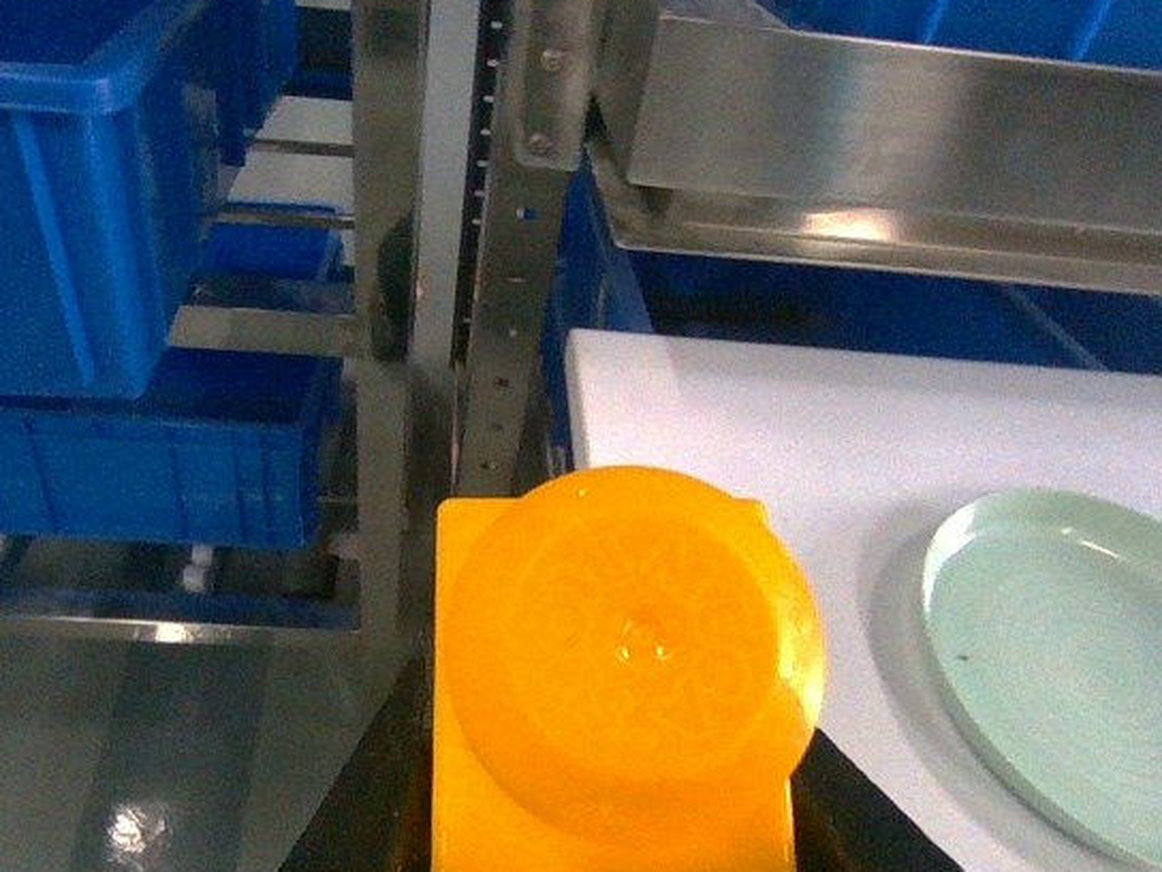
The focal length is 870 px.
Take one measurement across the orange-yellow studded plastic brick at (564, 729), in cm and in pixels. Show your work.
True size ≈ 3.1 cm
Edges: (431, 727), (809, 735)
Apparent size = √((809 − 431)² + (735 − 727)²) = 378 px
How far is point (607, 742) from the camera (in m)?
0.06
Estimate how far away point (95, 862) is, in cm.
96.0
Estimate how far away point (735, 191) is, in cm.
38.9
